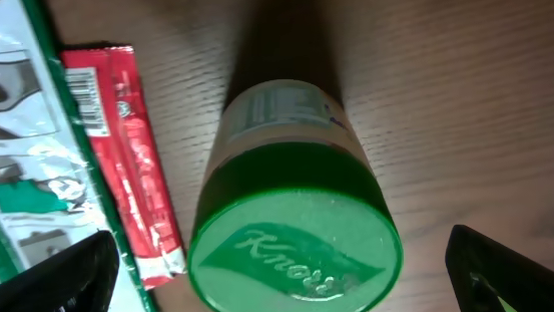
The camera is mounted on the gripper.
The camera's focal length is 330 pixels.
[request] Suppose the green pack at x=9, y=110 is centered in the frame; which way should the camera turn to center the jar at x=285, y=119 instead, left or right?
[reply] right
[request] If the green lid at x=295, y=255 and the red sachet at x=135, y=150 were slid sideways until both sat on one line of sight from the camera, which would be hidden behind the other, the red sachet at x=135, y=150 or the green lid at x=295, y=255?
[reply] the red sachet
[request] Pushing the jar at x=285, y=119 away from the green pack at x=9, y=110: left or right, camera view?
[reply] right
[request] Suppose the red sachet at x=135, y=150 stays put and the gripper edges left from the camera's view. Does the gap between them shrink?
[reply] yes
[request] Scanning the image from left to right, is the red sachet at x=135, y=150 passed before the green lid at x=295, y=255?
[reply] yes
